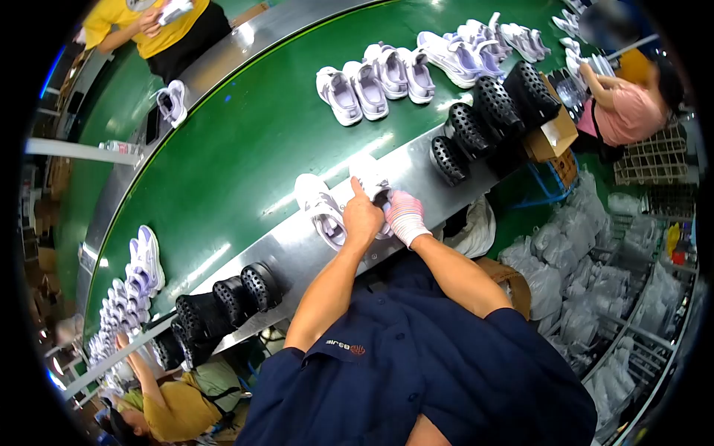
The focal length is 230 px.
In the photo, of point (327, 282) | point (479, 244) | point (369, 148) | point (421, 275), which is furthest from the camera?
point (479, 244)

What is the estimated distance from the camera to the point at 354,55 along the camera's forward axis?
56.8 centimetres

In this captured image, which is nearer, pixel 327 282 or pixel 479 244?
pixel 327 282

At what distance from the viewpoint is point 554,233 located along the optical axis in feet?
3.677

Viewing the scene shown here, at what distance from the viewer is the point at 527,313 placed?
38.19 inches

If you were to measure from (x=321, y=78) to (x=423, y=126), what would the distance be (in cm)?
34.1

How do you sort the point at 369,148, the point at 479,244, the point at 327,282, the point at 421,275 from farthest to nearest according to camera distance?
1. the point at 479,244
2. the point at 369,148
3. the point at 421,275
4. the point at 327,282

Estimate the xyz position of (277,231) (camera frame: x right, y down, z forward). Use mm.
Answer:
(-246, 18, 607)

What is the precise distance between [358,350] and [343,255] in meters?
0.192

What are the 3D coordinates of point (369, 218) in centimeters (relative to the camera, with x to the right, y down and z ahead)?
(0.8, -1.4, 45.8)

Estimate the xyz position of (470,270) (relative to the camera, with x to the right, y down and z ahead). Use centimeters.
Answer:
(18.4, 7.9, 36.4)

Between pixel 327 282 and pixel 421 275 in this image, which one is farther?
pixel 421 275

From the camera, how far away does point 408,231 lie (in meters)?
0.480

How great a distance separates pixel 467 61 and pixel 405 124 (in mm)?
320

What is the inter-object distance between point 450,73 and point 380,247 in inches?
23.70

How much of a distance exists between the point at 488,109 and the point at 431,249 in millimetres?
327

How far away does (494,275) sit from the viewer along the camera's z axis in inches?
38.59

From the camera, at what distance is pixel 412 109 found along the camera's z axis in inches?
24.63

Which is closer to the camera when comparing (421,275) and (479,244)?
(421,275)

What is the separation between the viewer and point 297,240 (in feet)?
1.981

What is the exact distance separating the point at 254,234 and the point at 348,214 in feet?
1.103

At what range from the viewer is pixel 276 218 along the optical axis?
610mm

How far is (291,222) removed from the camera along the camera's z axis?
1.992ft
